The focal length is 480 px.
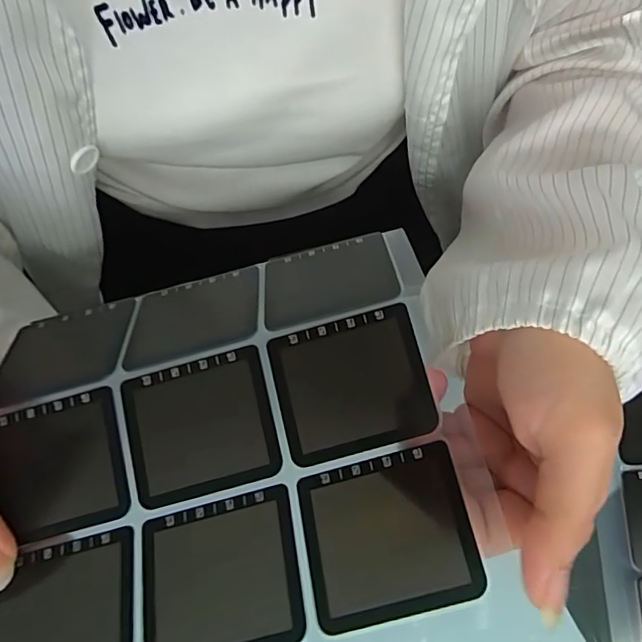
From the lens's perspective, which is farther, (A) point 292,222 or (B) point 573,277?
(A) point 292,222

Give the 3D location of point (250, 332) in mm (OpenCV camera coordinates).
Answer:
(-26, 5, 197)

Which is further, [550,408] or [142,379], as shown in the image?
[142,379]

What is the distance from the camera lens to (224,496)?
0.18 metres

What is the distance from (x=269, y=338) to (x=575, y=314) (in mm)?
111

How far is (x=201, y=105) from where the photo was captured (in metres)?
0.26

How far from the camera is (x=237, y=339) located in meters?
0.20

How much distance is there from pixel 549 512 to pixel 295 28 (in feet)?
0.72

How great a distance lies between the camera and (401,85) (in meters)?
0.26

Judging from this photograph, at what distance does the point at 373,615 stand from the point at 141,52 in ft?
0.82

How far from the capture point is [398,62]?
24.2 centimetres

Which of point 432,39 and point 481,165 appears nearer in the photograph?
point 432,39

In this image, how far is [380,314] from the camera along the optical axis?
183 mm

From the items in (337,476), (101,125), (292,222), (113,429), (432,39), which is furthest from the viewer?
(292,222)

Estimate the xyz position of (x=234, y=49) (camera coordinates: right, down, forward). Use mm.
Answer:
(-38, -126, 232)

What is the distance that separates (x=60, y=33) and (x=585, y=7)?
0.24 m

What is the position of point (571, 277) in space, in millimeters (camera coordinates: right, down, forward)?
(86, -14, 155)

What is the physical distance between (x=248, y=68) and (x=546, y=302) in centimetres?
18.0

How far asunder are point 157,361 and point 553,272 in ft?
0.51

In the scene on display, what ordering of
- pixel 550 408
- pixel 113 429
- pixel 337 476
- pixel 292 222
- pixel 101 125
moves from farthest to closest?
pixel 292 222, pixel 101 125, pixel 113 429, pixel 337 476, pixel 550 408

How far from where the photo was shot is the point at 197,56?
236 mm

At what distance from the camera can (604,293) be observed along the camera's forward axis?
0.15 meters

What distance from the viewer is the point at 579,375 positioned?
0.479 ft
